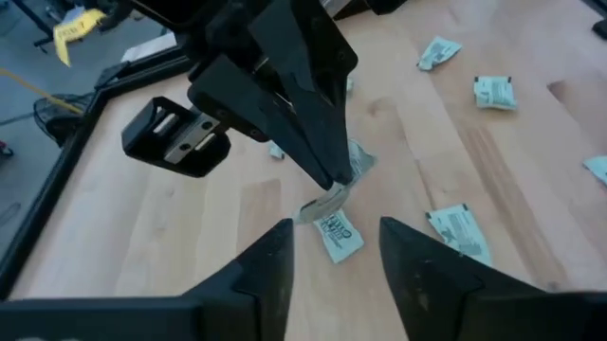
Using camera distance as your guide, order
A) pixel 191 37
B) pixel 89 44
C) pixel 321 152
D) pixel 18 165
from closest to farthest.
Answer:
1. pixel 321 152
2. pixel 191 37
3. pixel 18 165
4. pixel 89 44

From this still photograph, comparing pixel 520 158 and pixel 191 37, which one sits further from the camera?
pixel 520 158

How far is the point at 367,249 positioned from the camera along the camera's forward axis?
262 mm

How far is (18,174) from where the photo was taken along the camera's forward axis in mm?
2342

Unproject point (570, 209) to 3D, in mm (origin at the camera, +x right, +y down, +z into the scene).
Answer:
(200, 27, 229)

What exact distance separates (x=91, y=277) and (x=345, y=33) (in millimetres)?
460

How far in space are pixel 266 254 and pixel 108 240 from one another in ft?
1.23

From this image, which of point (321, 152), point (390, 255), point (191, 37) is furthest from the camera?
point (191, 37)

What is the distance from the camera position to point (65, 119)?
523 mm

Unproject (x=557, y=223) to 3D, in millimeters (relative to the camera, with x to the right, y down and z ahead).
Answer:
(188, 37, 227)

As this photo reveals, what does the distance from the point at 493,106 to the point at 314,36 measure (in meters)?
0.24

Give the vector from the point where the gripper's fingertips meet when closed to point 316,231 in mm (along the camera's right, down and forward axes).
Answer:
(0, 35, 178)

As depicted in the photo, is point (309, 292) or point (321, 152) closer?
point (321, 152)

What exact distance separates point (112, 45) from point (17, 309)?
13.797 ft

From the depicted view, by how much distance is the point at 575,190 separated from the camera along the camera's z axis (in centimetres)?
23.6

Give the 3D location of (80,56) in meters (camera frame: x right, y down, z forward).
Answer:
(-2.594, -1.350, 3.491)

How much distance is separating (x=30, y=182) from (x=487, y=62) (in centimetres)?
291.7

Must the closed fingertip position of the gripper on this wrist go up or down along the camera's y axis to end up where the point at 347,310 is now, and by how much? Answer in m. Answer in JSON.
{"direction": "down", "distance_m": 0.088}

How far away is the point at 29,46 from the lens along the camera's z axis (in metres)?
4.17

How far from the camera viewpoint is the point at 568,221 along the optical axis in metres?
0.23

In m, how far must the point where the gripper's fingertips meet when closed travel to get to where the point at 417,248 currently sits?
0.04

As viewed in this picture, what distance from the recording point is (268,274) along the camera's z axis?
67mm

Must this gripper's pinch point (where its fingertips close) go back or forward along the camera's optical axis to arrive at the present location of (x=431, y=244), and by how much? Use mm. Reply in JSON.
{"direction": "back", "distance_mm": 28}

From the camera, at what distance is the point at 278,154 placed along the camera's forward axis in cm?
35.2

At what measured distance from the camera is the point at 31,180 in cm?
223.9

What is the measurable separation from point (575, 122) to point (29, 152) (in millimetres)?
3367

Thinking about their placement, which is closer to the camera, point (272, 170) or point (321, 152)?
point (321, 152)
